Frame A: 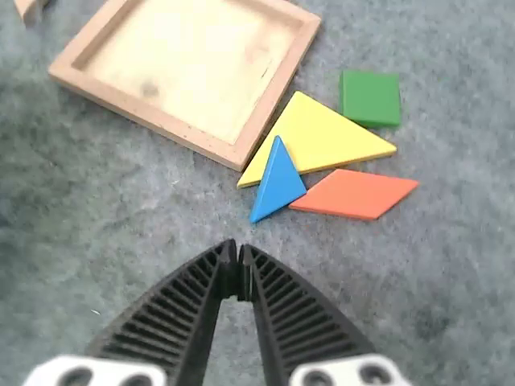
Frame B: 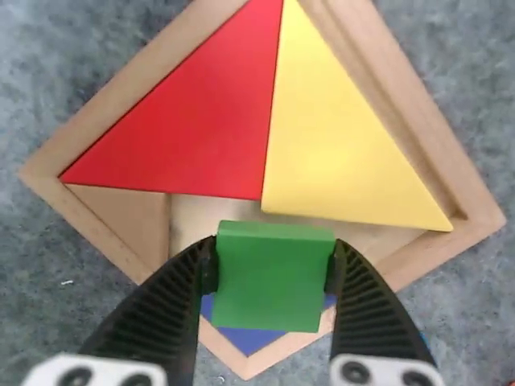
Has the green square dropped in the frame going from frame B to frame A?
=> No
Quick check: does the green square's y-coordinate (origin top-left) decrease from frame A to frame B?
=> No
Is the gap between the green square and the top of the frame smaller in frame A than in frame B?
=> Yes
